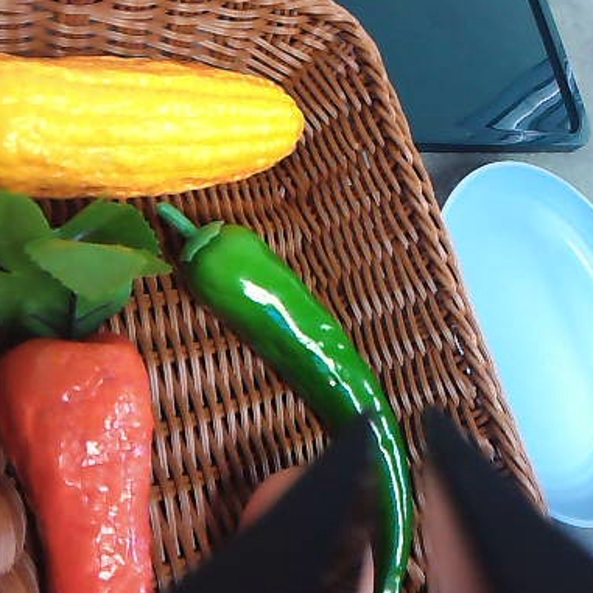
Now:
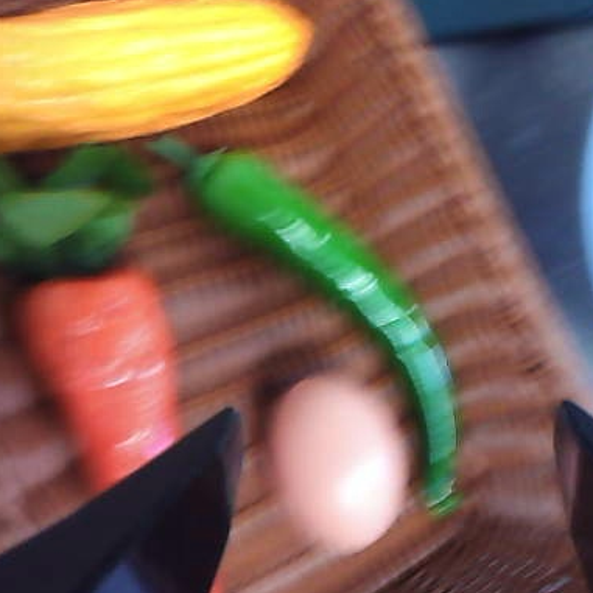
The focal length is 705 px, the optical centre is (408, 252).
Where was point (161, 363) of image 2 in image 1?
[146, 441]
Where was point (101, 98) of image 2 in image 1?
[120, 154]
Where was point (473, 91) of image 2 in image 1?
hidden
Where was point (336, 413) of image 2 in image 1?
hidden
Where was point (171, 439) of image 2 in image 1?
[144, 528]
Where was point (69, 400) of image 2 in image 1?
[42, 477]
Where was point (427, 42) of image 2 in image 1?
hidden
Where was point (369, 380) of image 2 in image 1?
hidden
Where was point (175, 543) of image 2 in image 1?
on the gripper
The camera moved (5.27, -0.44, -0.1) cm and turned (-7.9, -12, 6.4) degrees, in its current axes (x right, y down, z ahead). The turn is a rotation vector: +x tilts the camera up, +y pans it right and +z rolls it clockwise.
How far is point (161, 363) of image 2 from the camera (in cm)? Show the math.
In image 1: (146, 441)
Lens distortion: small
Corrected for the turn = (146, 441) rotated by (7.9, 12, -6.4) degrees = (324, 351)
Disparity in x = 324 - 161 = 163 px
Pixels from centre = 324 - 408 = -84 px
Depth = (focal length * move right - pixels from centre * move ahead) / disparity = (705 * 5.27 - (-84) * (-0.1)) / 163 = (3715.35 - 8.4) / 163 = 3706.95 / 163 = 22.7 cm
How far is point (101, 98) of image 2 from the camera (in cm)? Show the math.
In image 1: (120, 154)
Lens distortion: small
Corrected for the turn = (120, 154) rotated by (7.9, 12, -6.4) degrees = (262, 85)
Disparity in x = 262 - 101 = 161 px
Pixels from centre = 262 - 408 = -146 px
Depth = (focal length * move right - pixels from centre * move ahead) / disparity = (705 * 5.27 - (-146) * (-0.1)) / 161 = (3715.35 - 14.6) / 161 = 3700.75 / 161 = 23.0 cm
